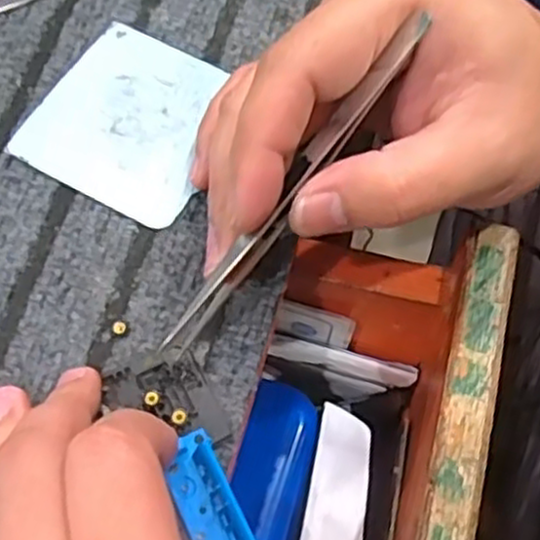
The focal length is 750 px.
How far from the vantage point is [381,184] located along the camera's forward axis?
0.220 metres

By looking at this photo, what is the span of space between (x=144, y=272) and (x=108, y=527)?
0.397 feet

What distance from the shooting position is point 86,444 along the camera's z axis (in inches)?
7.28

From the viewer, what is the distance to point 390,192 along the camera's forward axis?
22.0 cm

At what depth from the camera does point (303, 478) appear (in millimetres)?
293

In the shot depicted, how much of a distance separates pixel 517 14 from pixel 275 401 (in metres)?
0.167

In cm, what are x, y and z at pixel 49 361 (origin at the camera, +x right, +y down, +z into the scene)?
(-7.8, 3.2, 26.0)

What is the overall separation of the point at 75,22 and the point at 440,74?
0.178m

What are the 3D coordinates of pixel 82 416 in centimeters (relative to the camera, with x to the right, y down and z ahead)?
(-5.5, 4.3, 21.7)

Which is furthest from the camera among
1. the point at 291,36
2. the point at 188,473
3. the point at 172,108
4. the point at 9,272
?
the point at 172,108

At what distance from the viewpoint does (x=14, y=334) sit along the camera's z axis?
0.869 ft

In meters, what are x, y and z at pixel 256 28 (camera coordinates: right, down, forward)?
(-0.006, -0.104, 0.328)

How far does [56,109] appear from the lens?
0.306 meters

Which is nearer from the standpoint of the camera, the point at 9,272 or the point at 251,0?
the point at 9,272

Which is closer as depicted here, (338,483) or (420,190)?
(420,190)

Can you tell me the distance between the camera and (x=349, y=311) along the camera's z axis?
320 mm

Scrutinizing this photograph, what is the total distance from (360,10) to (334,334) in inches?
6.56

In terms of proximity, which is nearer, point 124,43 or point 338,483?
point 338,483

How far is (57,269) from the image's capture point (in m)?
0.276

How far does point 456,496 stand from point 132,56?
0.216 meters

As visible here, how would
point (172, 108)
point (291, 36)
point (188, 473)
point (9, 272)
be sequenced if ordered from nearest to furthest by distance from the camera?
point (291, 36) < point (188, 473) < point (9, 272) < point (172, 108)

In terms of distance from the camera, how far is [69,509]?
0.579ft

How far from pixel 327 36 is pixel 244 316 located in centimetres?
10.1
